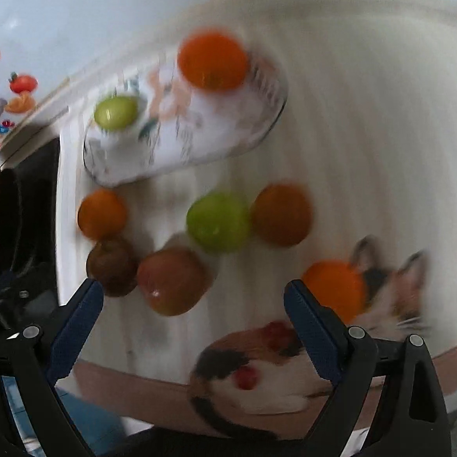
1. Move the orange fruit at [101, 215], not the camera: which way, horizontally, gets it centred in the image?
right
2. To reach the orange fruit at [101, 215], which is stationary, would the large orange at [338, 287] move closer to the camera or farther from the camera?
farther
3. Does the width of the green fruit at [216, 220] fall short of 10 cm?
Yes
